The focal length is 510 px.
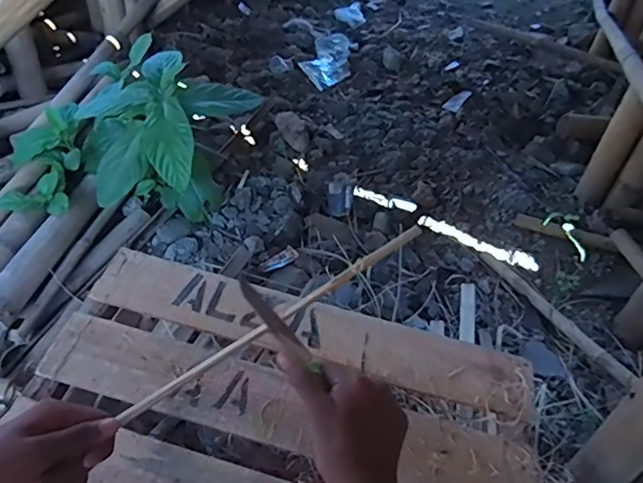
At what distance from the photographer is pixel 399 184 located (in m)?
1.595

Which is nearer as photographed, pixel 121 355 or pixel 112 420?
pixel 112 420

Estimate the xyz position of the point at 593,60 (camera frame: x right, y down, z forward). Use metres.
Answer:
(1.132, -0.755, 2.264)

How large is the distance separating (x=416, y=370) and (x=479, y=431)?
100 mm

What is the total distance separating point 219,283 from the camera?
0.709 metres

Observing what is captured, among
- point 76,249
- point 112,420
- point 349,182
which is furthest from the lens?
point 349,182

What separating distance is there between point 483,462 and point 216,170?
1160mm

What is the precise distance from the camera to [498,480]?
57.8cm

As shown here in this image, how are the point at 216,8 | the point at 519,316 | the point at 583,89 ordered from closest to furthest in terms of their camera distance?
1. the point at 519,316
2. the point at 583,89
3. the point at 216,8

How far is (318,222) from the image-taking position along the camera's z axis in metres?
1.441

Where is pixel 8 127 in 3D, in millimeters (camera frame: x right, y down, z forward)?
(-856, -313, 1343)

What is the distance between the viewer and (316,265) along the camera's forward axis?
1310mm

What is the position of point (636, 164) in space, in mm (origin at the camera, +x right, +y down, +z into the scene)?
(881, -214, 1524)

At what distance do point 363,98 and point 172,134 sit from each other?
998mm

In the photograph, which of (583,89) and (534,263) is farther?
(583,89)

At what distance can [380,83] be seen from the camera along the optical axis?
204.1 cm

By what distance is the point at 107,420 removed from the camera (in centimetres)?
37.3

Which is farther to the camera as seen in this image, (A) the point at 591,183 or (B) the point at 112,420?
(A) the point at 591,183

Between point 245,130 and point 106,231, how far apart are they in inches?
24.14

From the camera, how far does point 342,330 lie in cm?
68.8

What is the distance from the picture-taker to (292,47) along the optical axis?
2172 mm

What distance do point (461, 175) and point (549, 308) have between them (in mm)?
528

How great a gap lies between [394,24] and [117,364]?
7.601 ft
